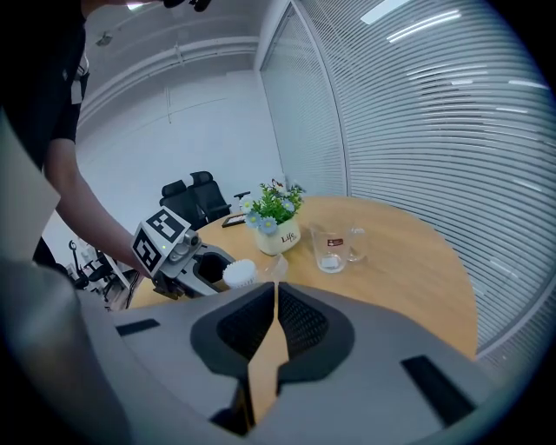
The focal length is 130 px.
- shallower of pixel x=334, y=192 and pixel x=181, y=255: pixel x=181, y=255
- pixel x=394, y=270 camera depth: 20.2 centimetres
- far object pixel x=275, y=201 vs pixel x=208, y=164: pixel x=208, y=164
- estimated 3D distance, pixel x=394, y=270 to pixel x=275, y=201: 29.3 centimetres
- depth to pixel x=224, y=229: 58.8 centimetres
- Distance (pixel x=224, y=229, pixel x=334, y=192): 76.3 centimetres
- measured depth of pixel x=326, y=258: 23.3 centimetres
